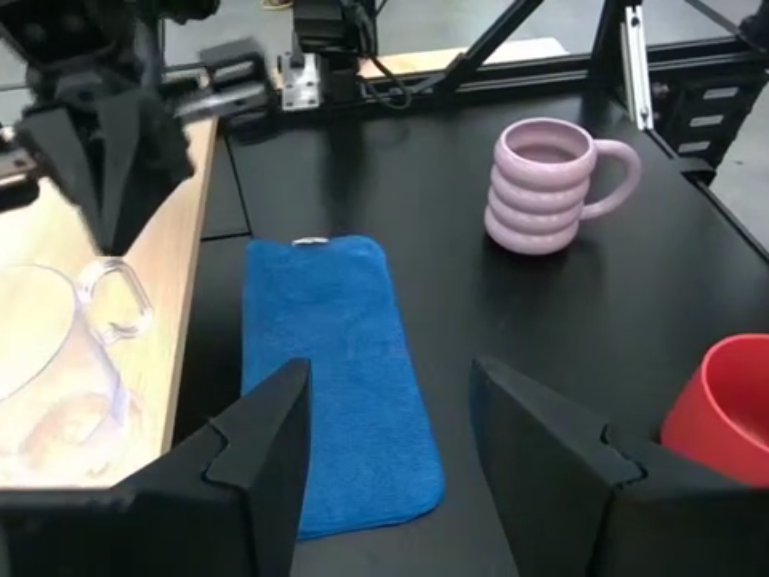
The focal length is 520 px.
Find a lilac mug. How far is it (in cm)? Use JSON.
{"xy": [545, 149], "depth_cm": 48.3}
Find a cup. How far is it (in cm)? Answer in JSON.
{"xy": [5, 409], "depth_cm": 16.4}
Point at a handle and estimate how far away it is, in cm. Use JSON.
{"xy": [614, 149], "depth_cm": 45.9}
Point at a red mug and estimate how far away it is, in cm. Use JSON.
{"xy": [760, 422], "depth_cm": 35.1}
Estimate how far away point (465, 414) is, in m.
0.399
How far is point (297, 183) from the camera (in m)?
0.623
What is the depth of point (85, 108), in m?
0.258
